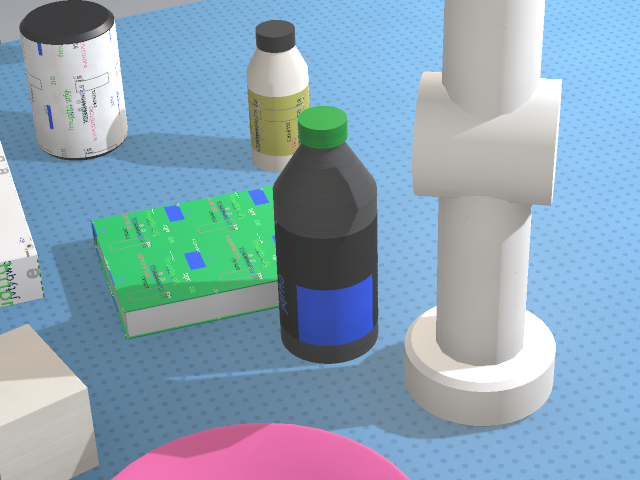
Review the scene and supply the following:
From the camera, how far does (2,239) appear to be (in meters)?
1.019

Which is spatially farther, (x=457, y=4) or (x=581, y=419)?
(x=581, y=419)

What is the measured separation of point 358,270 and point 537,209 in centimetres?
23.0

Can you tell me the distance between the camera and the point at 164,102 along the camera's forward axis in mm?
1255

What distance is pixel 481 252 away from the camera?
2.775 ft

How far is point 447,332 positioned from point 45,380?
242mm

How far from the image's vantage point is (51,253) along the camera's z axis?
1070 millimetres

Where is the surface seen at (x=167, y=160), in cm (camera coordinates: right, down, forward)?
(-12.2, -6.4, 117.5)

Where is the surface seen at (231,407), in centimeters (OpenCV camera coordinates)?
(-5.6, 10.5, 92.1)

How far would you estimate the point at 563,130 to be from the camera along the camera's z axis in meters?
1.196

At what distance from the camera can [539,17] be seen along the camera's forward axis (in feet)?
2.579

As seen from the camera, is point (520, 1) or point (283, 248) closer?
point (520, 1)

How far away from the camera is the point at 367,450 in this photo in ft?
2.809

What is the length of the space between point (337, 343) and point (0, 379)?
0.218m

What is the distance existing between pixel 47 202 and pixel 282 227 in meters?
0.286

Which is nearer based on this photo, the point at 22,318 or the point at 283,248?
the point at 283,248

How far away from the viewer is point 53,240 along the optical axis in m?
1.084
